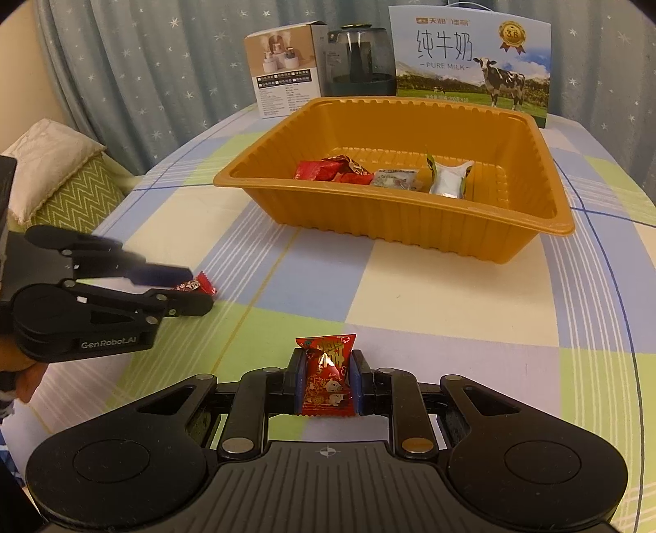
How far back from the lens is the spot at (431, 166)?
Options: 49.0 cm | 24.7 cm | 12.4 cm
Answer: 24.7 cm
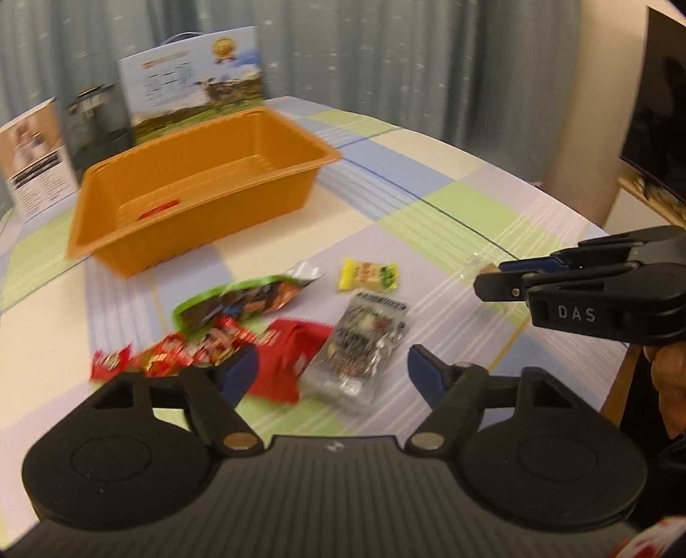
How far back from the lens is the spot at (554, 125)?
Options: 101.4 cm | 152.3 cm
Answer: 101.4 cm
